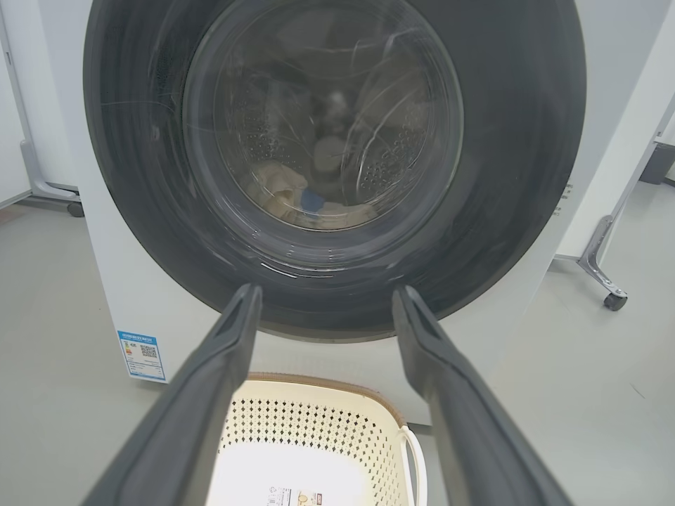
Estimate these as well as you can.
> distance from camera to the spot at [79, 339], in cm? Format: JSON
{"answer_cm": 69.2}
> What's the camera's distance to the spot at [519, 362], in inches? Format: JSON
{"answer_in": 31.4}
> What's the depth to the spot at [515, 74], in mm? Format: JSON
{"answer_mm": 297}
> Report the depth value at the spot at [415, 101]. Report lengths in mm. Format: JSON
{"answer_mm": 363}
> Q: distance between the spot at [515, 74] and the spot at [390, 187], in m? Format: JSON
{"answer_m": 0.173}
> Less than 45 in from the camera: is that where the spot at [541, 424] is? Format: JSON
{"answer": true}
